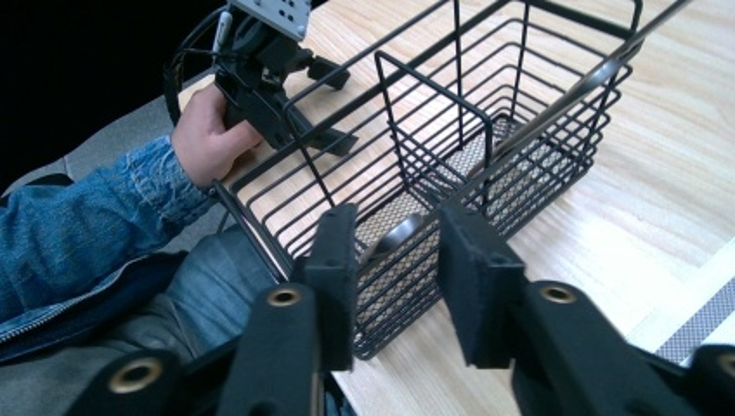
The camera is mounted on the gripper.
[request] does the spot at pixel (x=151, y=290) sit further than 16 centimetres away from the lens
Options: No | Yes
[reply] Yes
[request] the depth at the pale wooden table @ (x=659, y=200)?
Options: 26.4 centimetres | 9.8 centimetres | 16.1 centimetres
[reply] 26.4 centimetres
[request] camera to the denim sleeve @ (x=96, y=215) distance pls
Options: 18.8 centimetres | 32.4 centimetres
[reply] 32.4 centimetres
